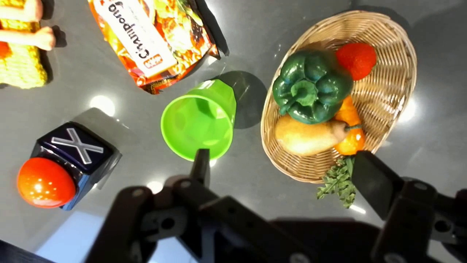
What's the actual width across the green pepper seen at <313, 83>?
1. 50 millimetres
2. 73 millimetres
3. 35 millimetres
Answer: 2
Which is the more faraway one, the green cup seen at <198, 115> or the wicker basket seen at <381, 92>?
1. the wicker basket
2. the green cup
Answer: 2
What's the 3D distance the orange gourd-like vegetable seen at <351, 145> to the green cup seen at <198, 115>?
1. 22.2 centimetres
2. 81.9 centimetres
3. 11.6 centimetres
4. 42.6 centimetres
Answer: 1
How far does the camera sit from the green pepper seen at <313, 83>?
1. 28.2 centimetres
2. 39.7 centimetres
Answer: 1
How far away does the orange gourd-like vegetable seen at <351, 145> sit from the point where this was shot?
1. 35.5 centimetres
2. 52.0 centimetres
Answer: 1
